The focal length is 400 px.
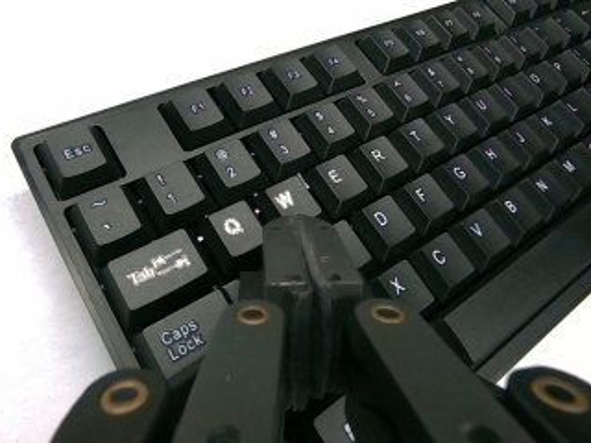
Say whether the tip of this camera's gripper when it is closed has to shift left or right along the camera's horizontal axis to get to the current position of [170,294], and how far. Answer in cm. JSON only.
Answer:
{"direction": "left", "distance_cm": 3.1}

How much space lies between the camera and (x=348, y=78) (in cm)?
14.7

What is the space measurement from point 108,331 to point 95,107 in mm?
87

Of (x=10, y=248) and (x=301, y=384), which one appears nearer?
(x=301, y=384)

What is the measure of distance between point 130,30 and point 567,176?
18.1cm

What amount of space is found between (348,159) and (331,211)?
2.2cm

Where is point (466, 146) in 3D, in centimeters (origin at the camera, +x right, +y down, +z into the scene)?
(6.3, -2.8, 15.3)

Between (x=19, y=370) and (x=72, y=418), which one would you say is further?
(x=19, y=370)

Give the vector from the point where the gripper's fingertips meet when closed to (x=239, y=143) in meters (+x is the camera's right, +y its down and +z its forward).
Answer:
(-0.017, -0.032, 0.008)

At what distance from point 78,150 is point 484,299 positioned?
0.411 ft

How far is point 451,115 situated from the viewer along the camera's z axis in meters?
0.153

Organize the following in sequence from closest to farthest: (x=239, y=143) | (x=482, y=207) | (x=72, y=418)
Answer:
(x=72, y=418)
(x=239, y=143)
(x=482, y=207)

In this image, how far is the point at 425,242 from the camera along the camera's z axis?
0.132 meters

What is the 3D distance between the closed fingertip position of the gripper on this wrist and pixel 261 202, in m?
0.017

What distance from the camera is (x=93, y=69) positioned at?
0.481 ft

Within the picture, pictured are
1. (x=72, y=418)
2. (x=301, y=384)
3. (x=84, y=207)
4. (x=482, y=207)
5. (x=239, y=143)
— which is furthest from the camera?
(x=482, y=207)

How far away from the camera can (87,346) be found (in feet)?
0.343

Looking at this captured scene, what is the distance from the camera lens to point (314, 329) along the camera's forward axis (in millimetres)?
77

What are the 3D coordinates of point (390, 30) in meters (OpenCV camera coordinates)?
(0.038, -0.078, 0.167)

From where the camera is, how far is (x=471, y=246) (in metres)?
0.131

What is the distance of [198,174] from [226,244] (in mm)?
25

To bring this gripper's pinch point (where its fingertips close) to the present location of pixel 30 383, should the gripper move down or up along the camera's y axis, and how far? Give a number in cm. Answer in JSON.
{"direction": "down", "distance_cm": 3.4}

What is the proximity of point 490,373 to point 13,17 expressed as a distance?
0.685 feet

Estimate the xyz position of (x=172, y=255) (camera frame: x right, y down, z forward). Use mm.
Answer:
(-32, 9, 101)

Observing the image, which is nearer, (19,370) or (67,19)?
(19,370)

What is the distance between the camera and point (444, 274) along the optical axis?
0.401ft

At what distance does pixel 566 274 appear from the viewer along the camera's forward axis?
138 mm
